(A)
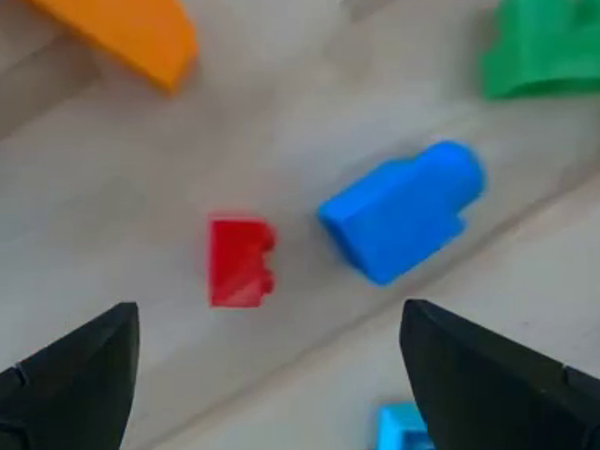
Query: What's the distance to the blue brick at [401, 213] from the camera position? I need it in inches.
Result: 7.6 inches
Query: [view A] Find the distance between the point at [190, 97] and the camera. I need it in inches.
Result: 8.0 inches
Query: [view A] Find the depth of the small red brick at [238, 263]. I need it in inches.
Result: 7.3 inches
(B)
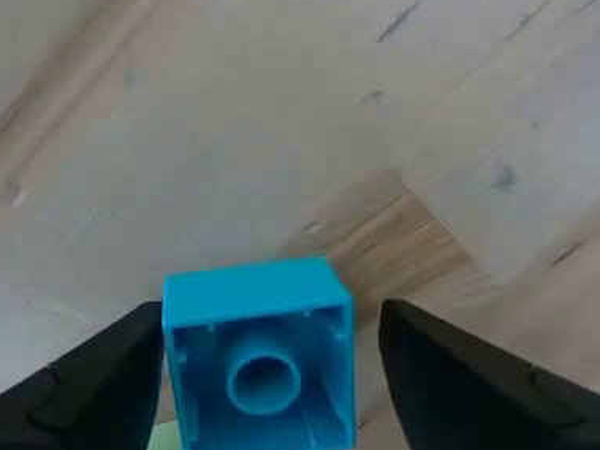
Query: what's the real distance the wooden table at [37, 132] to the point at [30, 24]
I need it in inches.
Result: 0.7 inches
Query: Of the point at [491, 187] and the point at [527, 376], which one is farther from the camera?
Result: The point at [491, 187]
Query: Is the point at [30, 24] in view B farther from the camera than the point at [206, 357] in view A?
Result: No
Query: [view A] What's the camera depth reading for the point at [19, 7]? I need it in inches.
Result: 7.3 inches
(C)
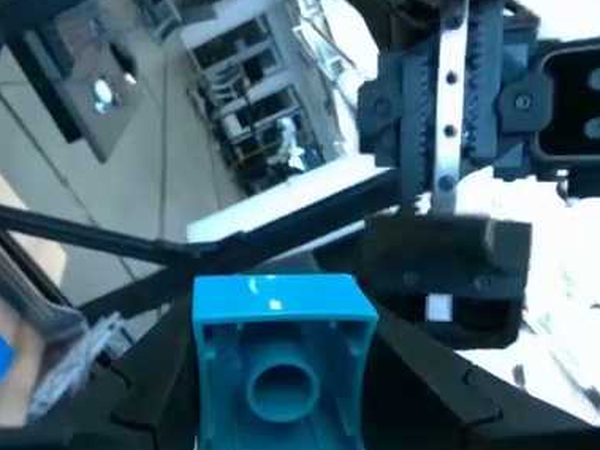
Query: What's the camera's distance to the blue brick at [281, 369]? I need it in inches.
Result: 3.6 inches
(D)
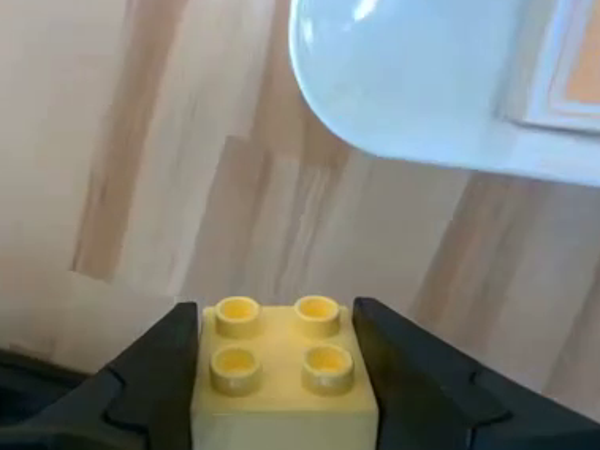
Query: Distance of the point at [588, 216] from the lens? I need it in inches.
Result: 8.0 inches
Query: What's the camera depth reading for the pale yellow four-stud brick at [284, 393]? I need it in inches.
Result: 3.4 inches
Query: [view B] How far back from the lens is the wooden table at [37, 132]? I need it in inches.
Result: 3.3 inches
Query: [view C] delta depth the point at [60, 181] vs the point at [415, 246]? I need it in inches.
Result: 97.1 inches
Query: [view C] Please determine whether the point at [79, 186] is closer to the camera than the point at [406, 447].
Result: No
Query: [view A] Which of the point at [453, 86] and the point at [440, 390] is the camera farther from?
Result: The point at [453, 86]
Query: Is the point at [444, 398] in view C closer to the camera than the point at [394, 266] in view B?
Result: Yes
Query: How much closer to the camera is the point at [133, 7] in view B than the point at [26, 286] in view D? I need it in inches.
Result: 4.3 inches
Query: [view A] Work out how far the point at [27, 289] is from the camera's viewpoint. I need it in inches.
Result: 7.8 inches
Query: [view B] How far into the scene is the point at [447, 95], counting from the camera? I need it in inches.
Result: 3.9 inches
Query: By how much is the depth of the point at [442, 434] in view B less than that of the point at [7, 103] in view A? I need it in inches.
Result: 4.1 inches
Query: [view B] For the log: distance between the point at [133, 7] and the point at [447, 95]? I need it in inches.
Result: 2.3 inches
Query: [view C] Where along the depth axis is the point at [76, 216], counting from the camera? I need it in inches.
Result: 105.8 inches
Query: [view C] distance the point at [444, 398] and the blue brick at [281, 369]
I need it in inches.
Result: 1.3 inches
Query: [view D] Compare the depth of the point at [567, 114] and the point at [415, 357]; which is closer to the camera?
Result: The point at [415, 357]
